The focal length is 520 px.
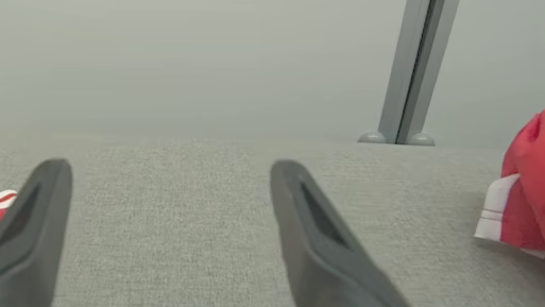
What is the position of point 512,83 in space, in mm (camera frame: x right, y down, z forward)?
(325, -96, 770)

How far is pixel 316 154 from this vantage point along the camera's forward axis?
440 mm

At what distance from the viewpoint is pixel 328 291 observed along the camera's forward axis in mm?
80

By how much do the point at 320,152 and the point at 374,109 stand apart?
13.61 inches

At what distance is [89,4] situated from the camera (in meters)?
0.655

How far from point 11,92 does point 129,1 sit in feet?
0.730

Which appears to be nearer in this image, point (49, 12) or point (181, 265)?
point (181, 265)

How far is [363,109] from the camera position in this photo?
76.8 cm

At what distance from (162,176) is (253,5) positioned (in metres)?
0.376

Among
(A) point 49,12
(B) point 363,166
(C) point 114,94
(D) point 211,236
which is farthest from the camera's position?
(C) point 114,94

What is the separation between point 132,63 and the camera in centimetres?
69.9

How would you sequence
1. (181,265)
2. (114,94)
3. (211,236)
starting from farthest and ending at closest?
(114,94), (211,236), (181,265)

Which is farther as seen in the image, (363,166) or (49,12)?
(49,12)

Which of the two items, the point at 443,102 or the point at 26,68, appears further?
the point at 443,102

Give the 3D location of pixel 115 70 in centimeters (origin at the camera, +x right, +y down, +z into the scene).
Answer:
(-21.9, -11.5, 70.1)

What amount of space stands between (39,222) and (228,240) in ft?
0.775

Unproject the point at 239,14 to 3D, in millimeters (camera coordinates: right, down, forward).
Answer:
(-44, -183, 684)

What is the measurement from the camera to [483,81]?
2.513 feet

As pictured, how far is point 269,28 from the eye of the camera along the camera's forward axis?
69.7 centimetres

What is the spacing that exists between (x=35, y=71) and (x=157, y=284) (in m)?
0.532

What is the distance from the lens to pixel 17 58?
0.678 meters

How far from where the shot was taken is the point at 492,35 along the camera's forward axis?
73.5 cm

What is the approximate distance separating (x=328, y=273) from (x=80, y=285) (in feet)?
0.723
